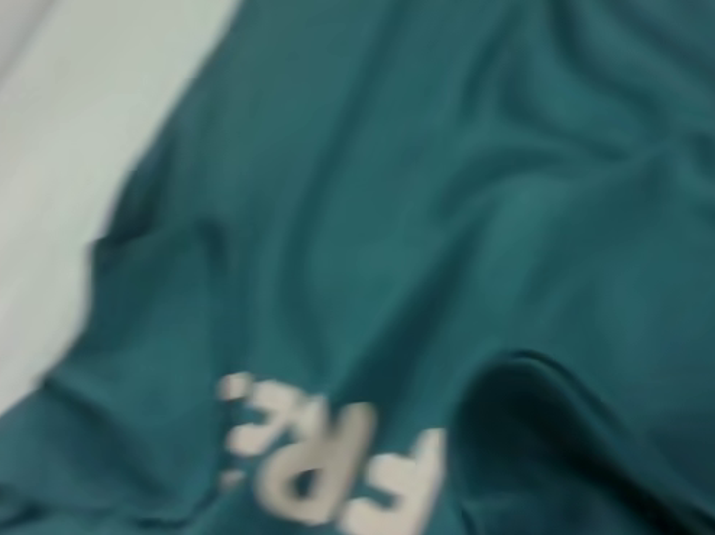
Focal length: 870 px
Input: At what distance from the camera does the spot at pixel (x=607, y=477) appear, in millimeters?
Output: 266
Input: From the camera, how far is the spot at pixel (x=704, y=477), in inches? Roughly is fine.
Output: 10
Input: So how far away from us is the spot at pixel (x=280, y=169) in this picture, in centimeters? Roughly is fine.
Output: 46
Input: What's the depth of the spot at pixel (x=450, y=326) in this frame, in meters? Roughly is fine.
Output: 0.33
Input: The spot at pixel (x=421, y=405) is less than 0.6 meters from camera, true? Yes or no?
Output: Yes
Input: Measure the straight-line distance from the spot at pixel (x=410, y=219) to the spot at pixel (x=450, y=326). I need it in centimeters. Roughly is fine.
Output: 7
